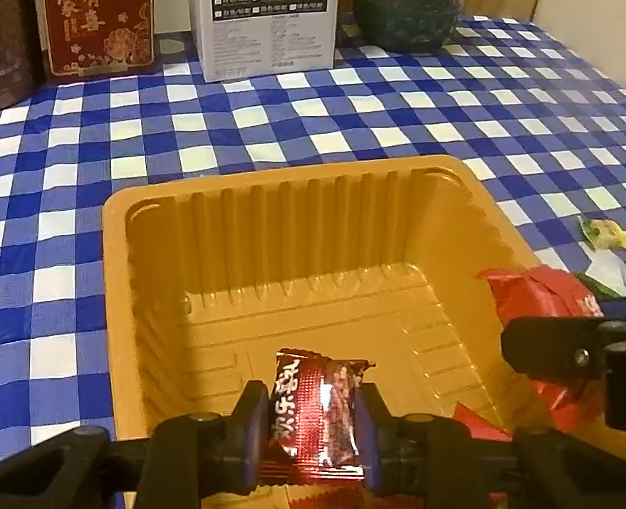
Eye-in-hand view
[request] distance from camera to the dark red candy at (318, 421)?
[reply] Its depth is about 5.9 inches.
[request] Depth to the surface at (379, 451), please.
[reply] 4.0 inches or so.
[request] Estimate depth: the surface at (270, 91).
[reply] Maybe 19.1 inches.
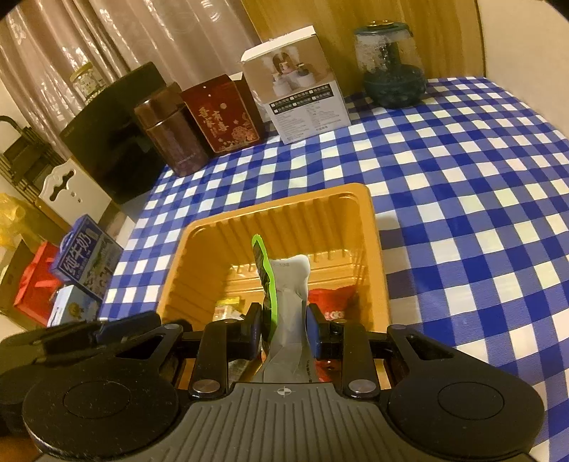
[request] distance from camera to the tray at (287, 220)?
[reply] Its depth is about 10.9 inches.
[request] Depth to the surface at (393, 144), please.
[reply] 14.4 inches or so.
[request] Estimate depth: the milk carton at (85, 256).
[reply] Maybe 27.5 inches.
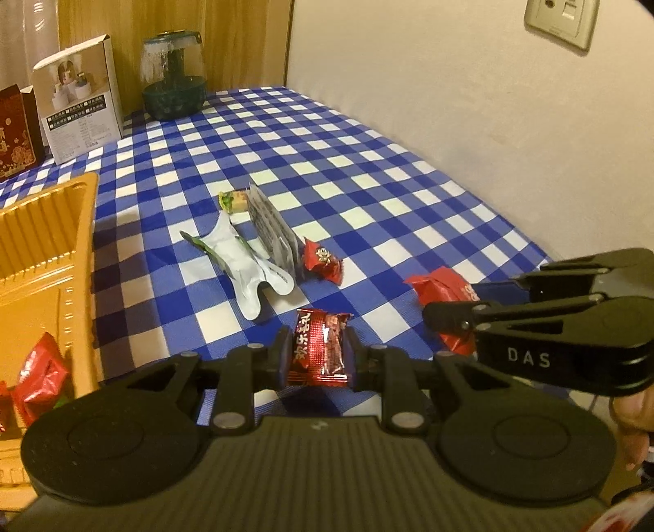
[request] distance from camera to the cream wall at (470, 102)?
[reply] Its depth is about 12.9 inches.
[request] Depth to the surface at (256, 165), please.
[reply] 14.4 inches or so.
[request] Estimate depth: the yellow-green sweet at (233, 201).
[reply] Maybe 11.5 inches.
